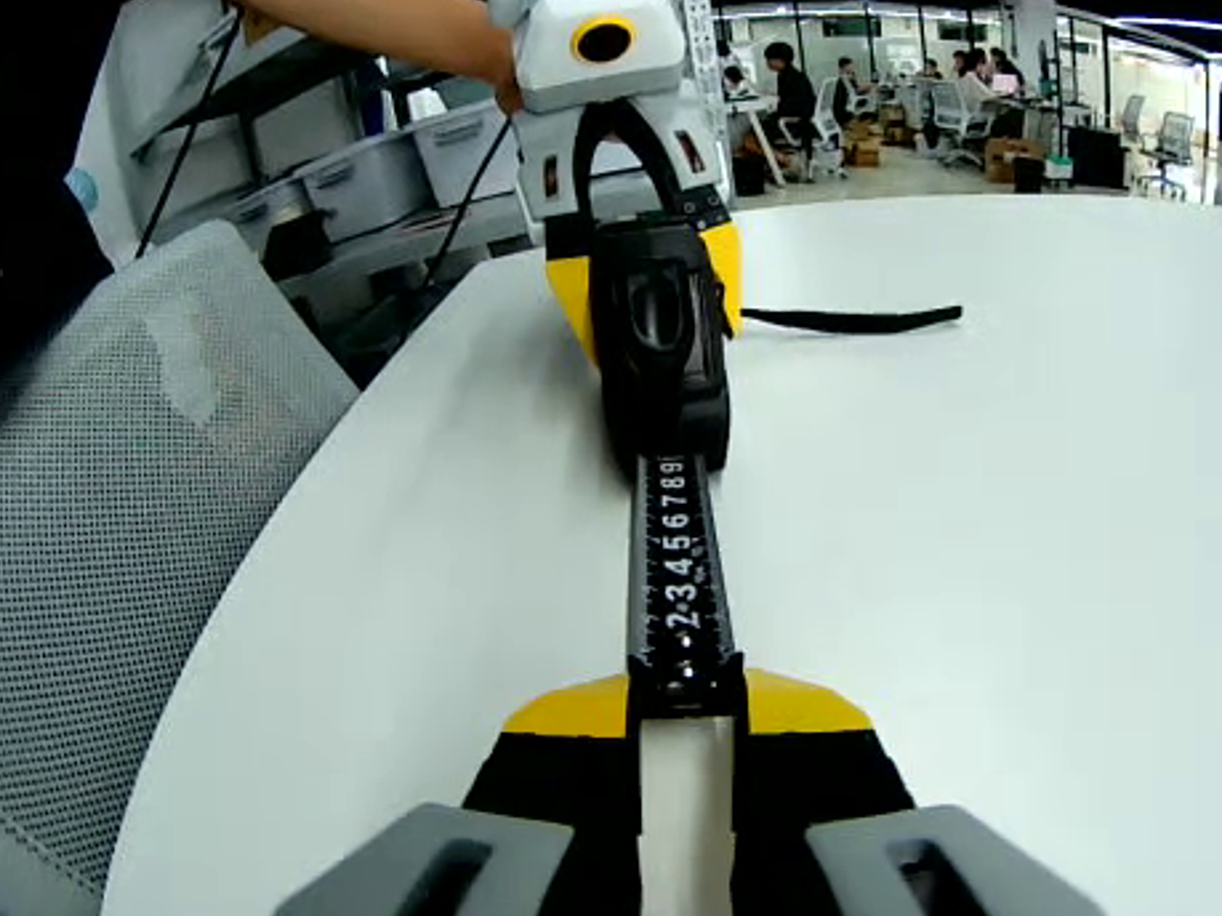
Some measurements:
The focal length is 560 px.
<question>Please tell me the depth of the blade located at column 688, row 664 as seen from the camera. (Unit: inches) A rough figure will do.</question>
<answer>approximately 5 inches</answer>
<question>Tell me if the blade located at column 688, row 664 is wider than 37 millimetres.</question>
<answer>no</answer>
